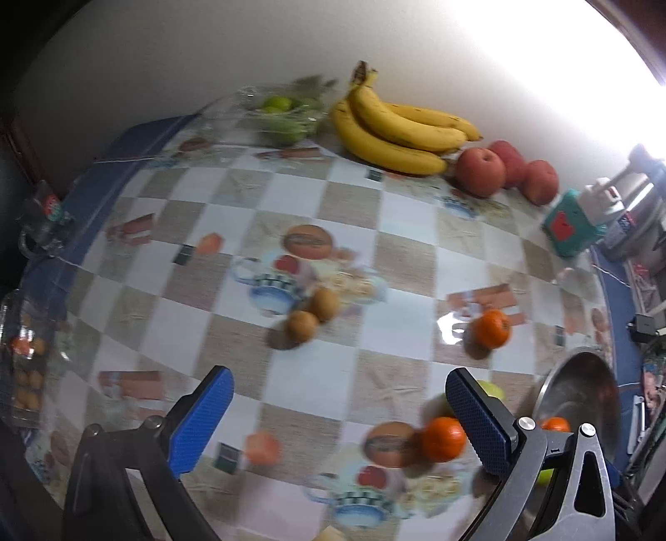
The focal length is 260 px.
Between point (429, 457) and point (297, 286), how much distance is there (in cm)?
18.7

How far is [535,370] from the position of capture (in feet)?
0.687

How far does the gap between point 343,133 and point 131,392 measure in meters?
0.388

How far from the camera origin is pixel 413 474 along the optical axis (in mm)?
168

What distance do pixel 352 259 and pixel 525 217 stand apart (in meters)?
0.296

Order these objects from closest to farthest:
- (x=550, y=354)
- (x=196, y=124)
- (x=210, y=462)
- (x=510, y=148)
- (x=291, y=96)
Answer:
(x=210, y=462) → (x=550, y=354) → (x=510, y=148) → (x=291, y=96) → (x=196, y=124)

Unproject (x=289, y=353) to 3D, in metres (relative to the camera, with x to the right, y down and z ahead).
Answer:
(-0.040, 0.050, 0.206)

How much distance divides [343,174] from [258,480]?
13.20 inches

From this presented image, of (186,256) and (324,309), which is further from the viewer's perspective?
(186,256)

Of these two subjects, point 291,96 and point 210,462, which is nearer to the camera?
point 210,462

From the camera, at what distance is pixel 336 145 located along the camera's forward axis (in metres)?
0.332

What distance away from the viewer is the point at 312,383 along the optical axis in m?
0.197

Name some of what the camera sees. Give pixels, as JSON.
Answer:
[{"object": "steel bowl", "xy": [583, 375]}]

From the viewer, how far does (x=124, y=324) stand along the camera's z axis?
0.199 metres

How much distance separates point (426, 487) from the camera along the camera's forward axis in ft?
0.531

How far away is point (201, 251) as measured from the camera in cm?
24.1

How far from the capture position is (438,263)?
253mm

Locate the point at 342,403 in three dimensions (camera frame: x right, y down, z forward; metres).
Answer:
(0.004, 0.088, 0.192)
